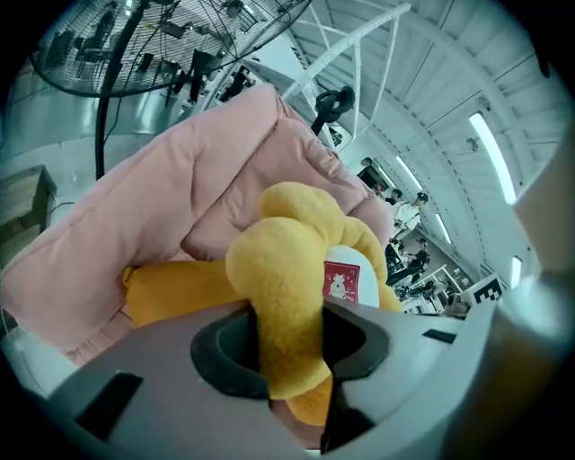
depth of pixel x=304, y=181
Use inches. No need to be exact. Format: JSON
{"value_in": 15}
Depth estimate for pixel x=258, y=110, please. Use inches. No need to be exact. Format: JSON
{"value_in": 11}
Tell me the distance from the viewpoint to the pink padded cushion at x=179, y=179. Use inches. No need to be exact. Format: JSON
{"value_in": 9}
